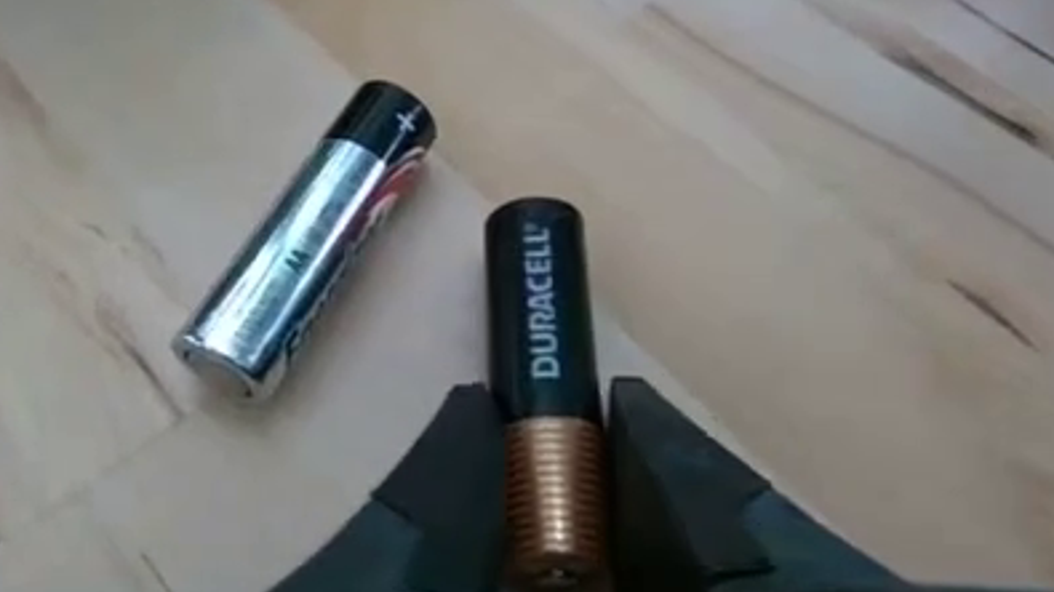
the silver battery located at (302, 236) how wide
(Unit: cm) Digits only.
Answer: 1.2
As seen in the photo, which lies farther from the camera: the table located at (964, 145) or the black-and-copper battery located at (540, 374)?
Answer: table
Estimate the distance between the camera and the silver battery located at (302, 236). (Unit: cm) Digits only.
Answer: 11.4
